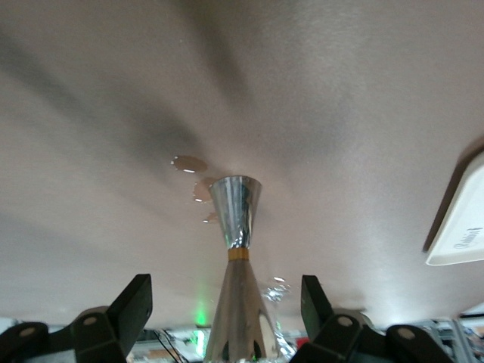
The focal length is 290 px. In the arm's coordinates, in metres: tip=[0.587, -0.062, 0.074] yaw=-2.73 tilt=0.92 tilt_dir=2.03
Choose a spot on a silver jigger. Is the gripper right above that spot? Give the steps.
Silver jigger: pixel (237, 241)
Where the gripper would land: (226, 295)
Error right in the picture ~ 0.009 m
Error up in the picture ~ -0.022 m, after correcting for the viewing angle (in raw pixels, the point is above the landing spot)
Picture right, in the arm's axes = (cos(yaw), sin(yaw)) = (cos(-2.73), sin(-2.73)) = (-0.916, -0.400)
Picture up, in the arm's axes = (-sin(yaw), cos(yaw)) = (0.400, -0.916)
Move = error right * picture right + error up * picture up = 0.009 * (-0.916, -0.400) + (-0.022) * (0.400, -0.916) = (-0.017, 0.017) m
Target = tip + move = (0.587, -0.062) + (-0.017, 0.017) = (0.570, -0.045) m
Length of the move = sqrt((-0.017)**2 + 0.017**2) = 0.024 m
Lined up (within 0.02 m)? 0.024 >= 0.02, so no
